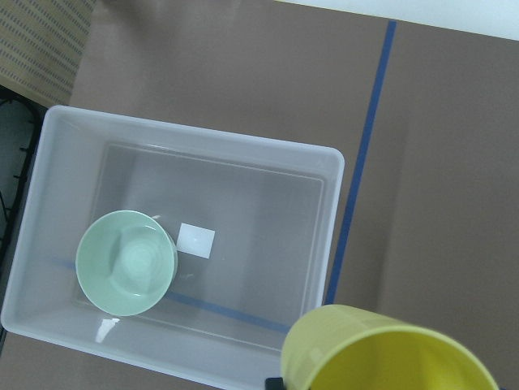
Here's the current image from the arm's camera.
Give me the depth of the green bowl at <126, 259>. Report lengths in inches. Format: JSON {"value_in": 18.9}
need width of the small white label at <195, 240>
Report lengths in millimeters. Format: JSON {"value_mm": 44}
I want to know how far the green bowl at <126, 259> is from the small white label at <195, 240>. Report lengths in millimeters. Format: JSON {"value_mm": 93}
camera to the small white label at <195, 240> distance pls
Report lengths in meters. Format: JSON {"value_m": 0.473}
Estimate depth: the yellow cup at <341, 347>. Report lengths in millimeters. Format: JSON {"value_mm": 152}
